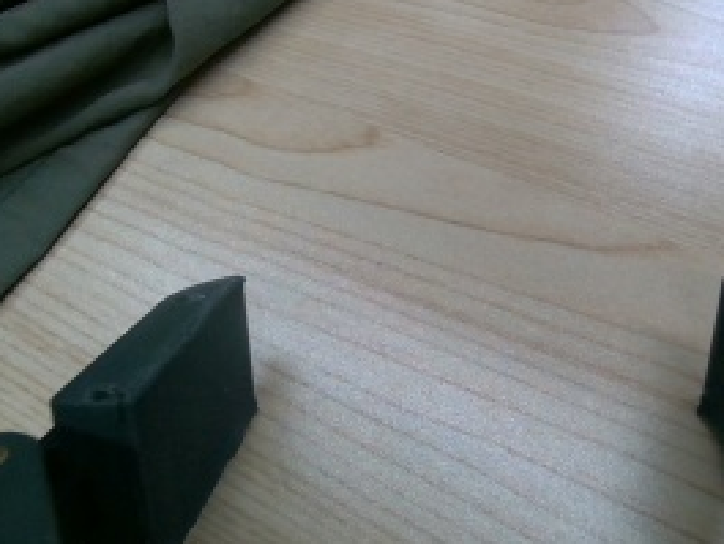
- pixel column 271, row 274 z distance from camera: 12 centimetres.
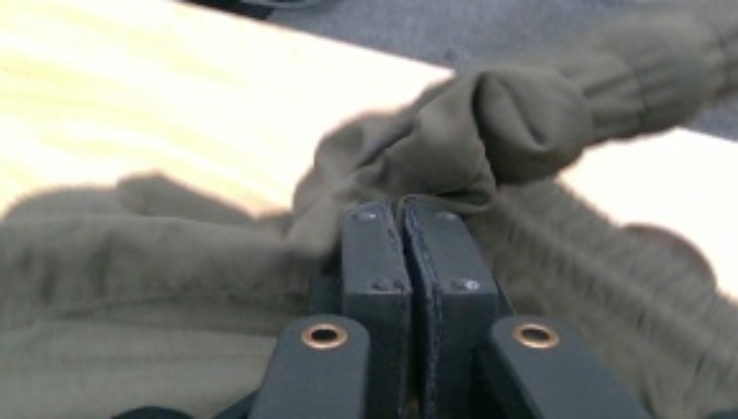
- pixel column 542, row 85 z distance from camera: 12 centimetres.
